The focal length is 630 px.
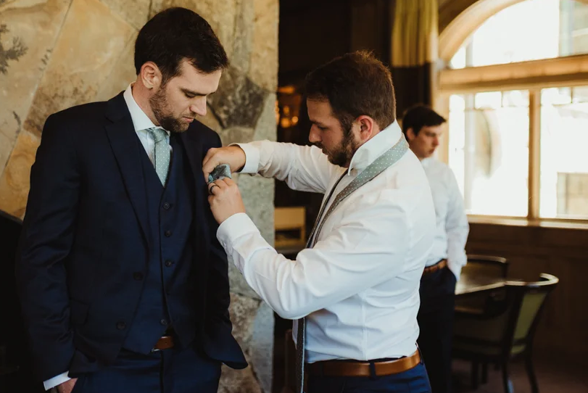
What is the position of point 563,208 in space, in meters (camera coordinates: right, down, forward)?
(2.31, 0.10, 5.46)

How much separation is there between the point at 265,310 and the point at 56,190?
5.15 ft

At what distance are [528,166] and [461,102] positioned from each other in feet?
2.96

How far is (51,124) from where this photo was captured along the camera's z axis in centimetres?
150

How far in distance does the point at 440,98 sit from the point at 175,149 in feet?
15.4

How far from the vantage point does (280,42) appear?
23.7 feet

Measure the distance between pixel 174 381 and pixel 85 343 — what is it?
0.83ft

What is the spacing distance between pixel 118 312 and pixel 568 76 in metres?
4.85

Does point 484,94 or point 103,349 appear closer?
point 103,349

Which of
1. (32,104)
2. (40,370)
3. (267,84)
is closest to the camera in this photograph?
(40,370)

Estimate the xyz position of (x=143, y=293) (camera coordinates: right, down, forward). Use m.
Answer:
(-0.37, 0.24, 1.54)

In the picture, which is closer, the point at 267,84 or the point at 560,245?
the point at 267,84

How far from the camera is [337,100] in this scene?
5.14 feet

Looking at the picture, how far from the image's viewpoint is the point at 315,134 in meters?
1.64

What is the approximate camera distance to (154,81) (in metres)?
1.58

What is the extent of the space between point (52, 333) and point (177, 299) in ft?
1.02

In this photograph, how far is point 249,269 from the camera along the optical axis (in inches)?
58.5

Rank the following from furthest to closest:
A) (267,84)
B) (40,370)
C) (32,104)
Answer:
(267,84), (32,104), (40,370)

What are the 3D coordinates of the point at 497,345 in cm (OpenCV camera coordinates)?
(120, 88, 376)

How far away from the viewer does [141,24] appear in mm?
2344

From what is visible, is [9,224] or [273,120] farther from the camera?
[273,120]

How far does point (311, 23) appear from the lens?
6901 mm

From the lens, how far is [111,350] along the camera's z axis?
1494mm
